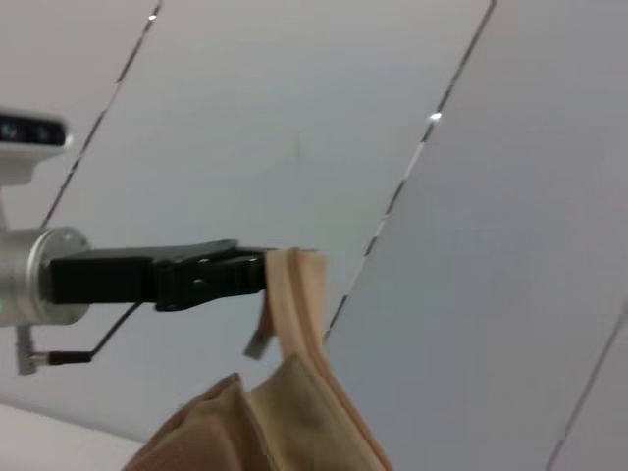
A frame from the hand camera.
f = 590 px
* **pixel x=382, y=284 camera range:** 83.6 centimetres
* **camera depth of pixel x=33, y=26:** 64.1 centimetres
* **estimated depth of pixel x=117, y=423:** 75.3 centimetres
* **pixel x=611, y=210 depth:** 76.1 centimetres
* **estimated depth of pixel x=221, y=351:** 79.4 centimetres
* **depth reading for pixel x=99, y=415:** 74.1 centimetres
